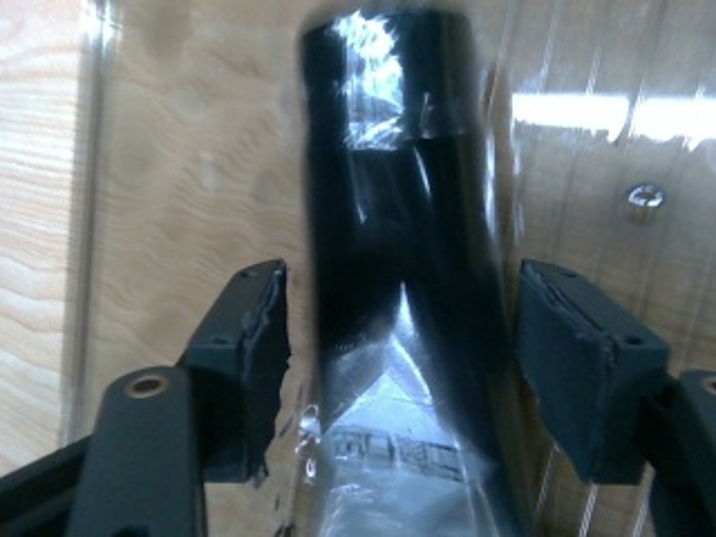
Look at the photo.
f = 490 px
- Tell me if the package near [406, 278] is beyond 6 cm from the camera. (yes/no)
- Yes.
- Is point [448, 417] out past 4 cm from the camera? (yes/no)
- Yes.
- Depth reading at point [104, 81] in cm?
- 17.4 cm, roughly.
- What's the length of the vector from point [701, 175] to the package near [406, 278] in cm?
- About 6.9 cm apart.
